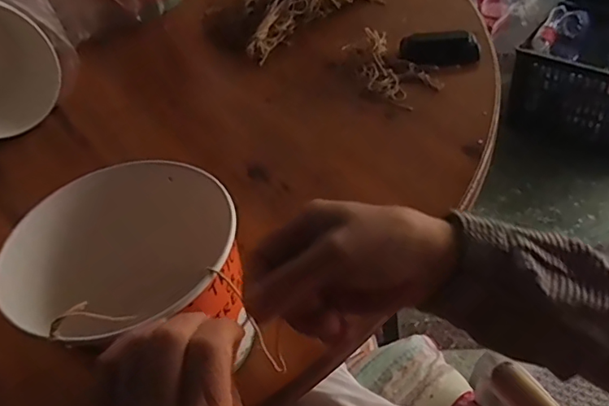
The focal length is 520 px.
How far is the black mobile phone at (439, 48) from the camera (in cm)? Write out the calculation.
Opposite edges: (398, 52), (479, 47)
Actual span parallel to the image plane ≈ 11.2 cm
Span in pixels = √((479 - 398)² + (52 - 47)²) = 81 px
Depth = focal length · actual span / span in pixels = 520 · 11.2 / 81 = 71.9 cm
